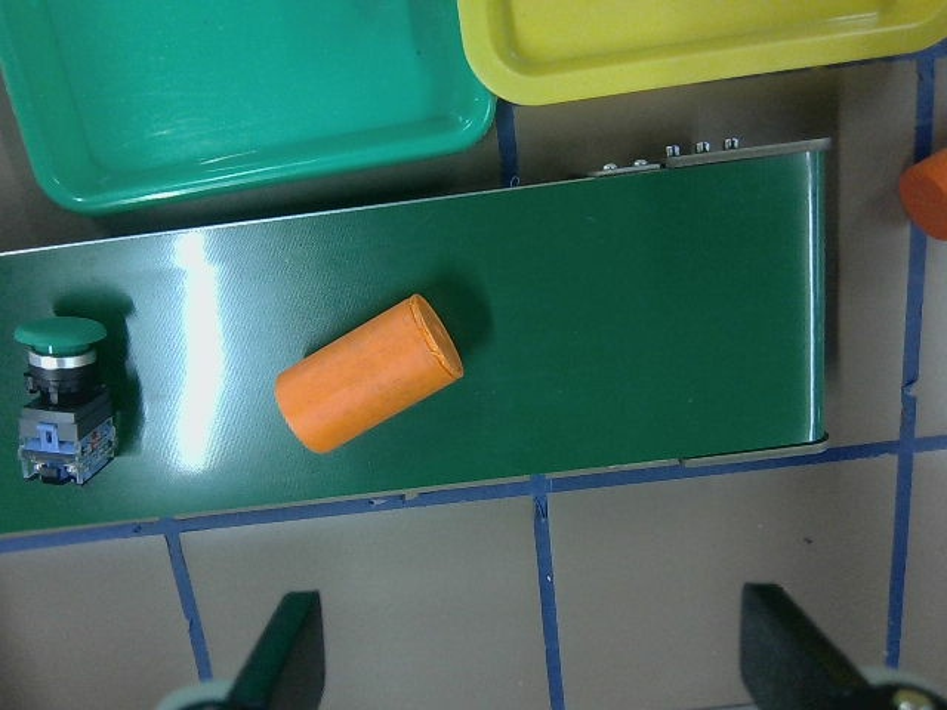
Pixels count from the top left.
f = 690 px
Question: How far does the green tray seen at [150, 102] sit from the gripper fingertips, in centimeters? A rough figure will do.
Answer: About 35 centimeters.

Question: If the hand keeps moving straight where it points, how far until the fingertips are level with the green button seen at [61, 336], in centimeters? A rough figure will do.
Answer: Approximately 17 centimeters.

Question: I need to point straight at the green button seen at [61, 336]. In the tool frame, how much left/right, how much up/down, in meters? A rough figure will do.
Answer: You'd move 0.21 meters to the left and 0.05 meters up.

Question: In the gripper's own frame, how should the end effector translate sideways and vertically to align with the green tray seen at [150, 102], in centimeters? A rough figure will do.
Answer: Aligning the claw with the green tray seen at [150, 102] in the gripper's own frame takes 19 centimeters to the left and 17 centimeters up.

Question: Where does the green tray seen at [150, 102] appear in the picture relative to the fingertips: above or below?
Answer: The green tray seen at [150, 102] appears above the fingertips in the picture.

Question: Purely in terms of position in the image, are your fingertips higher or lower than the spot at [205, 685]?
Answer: In the image, the fingertips appear higher than the spot at [205, 685].

